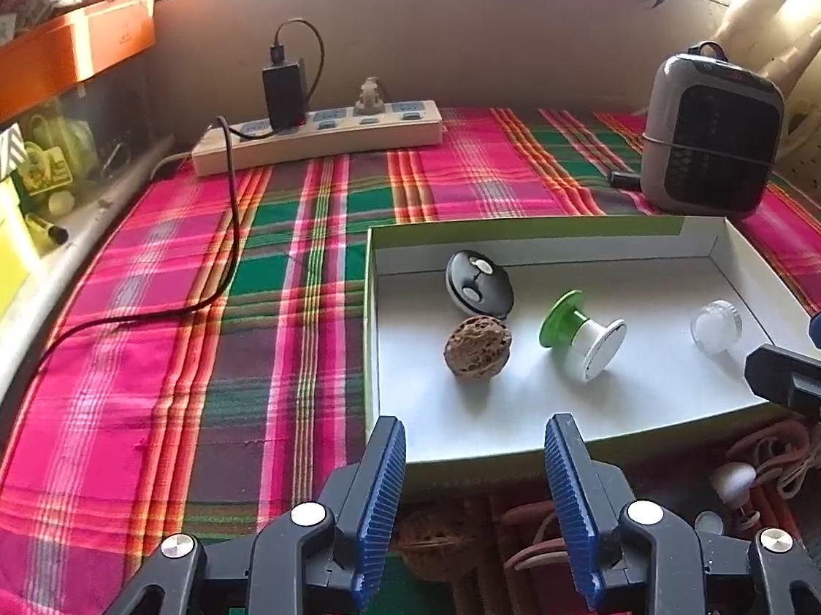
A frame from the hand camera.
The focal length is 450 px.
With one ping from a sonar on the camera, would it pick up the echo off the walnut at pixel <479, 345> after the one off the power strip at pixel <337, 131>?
No

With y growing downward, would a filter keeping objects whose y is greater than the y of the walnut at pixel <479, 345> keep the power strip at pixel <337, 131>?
No

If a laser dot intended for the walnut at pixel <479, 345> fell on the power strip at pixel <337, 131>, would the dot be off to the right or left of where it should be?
Left

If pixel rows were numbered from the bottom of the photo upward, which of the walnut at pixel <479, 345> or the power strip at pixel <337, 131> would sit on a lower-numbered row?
The walnut

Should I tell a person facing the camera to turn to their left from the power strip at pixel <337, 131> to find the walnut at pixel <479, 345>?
Yes

